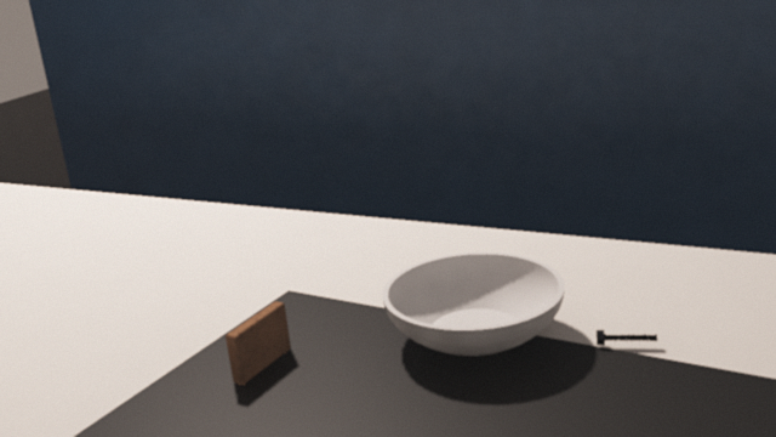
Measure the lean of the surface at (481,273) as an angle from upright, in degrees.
33
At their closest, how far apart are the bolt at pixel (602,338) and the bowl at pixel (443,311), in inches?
1.2
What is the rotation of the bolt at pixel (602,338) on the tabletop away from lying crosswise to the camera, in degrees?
11
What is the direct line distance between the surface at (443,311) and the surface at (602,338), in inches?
5.2
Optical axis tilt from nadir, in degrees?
70
